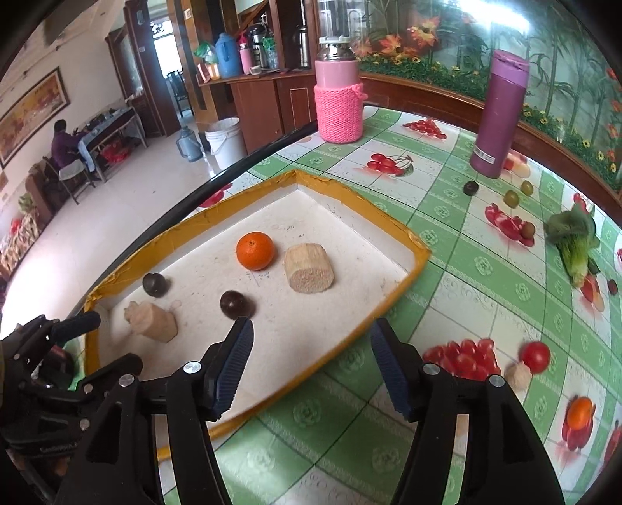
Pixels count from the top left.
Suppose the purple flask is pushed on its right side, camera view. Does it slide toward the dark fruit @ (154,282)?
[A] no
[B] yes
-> [B] yes
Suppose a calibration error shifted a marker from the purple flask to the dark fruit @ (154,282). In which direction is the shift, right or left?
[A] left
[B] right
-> [A] left
